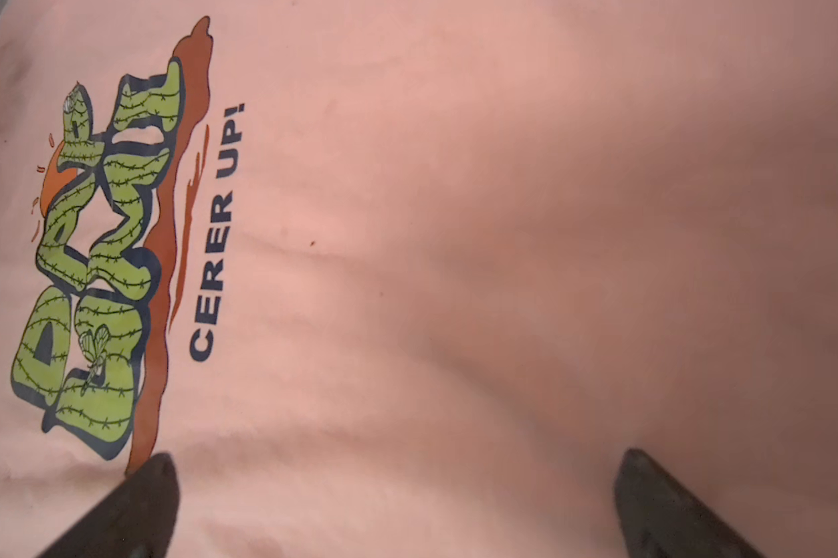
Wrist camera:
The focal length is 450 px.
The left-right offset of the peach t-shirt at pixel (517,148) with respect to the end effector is 3.4 centimetres to the right.
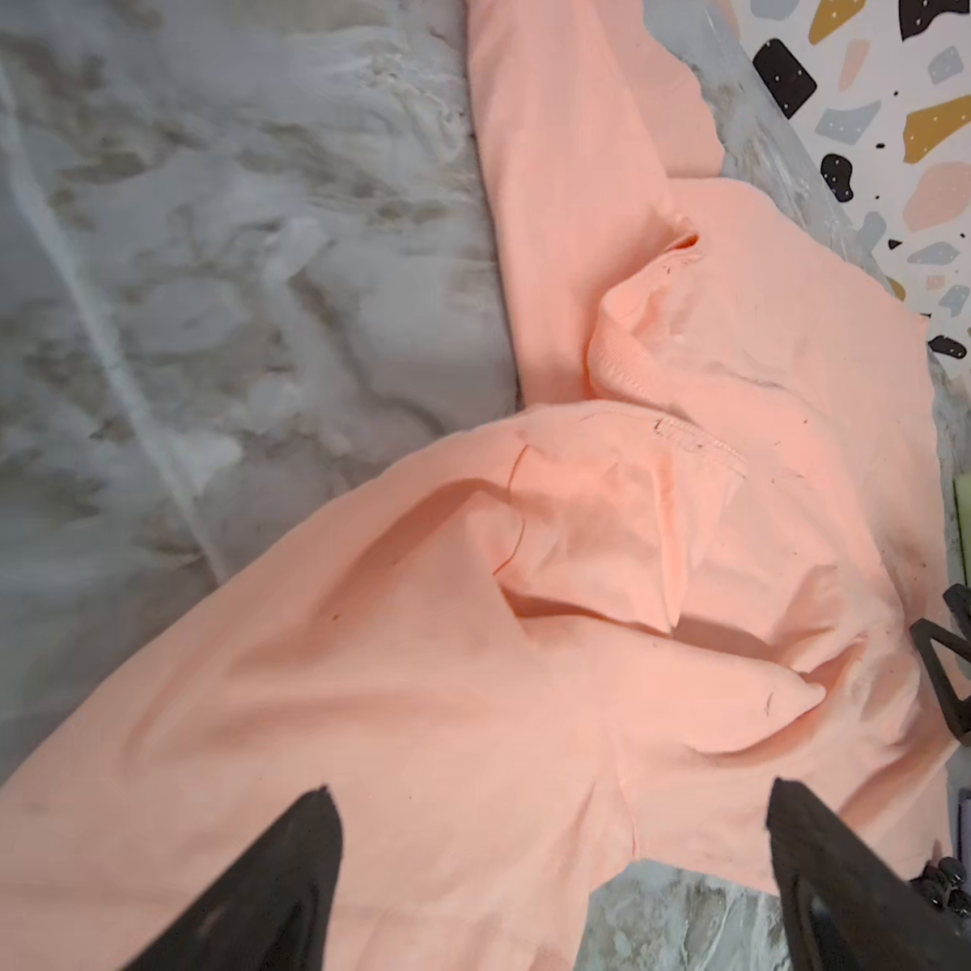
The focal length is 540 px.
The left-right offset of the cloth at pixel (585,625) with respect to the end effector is 1.4 centimetres to the right.
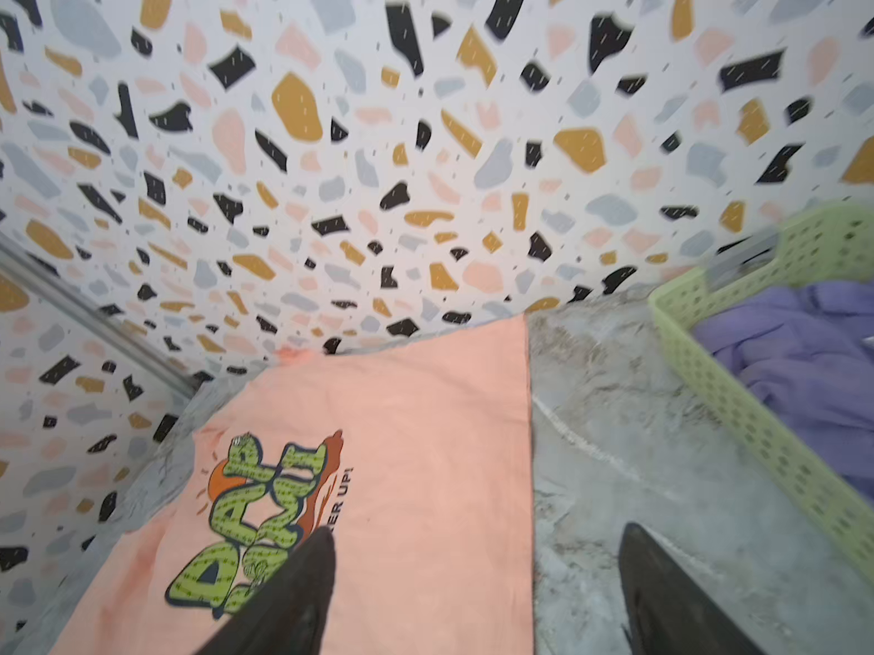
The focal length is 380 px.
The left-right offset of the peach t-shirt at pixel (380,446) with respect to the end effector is 12.3 centimetres to the left.
